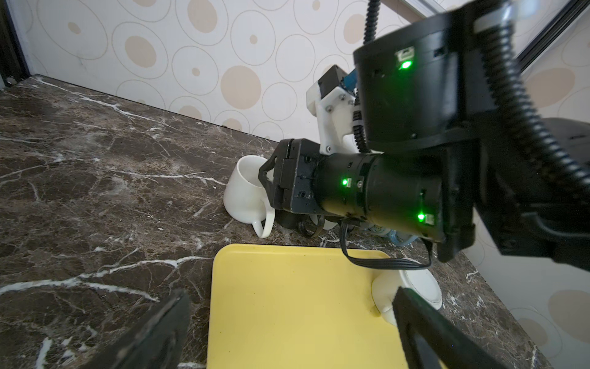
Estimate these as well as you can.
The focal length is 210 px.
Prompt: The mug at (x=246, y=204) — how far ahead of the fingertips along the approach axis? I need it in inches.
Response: 9.3 inches

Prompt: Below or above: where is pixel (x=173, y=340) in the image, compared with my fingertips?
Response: Below

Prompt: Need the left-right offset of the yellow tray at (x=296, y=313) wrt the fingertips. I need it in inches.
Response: 0.3 inches to the right

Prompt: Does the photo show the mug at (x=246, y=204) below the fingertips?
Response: No

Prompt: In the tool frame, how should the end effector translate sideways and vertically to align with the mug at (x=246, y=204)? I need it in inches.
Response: 2.9 inches to the left, then 3.7 inches down

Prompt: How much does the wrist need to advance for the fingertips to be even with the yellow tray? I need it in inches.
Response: 5.2 inches

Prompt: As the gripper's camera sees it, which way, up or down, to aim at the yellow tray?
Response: Down

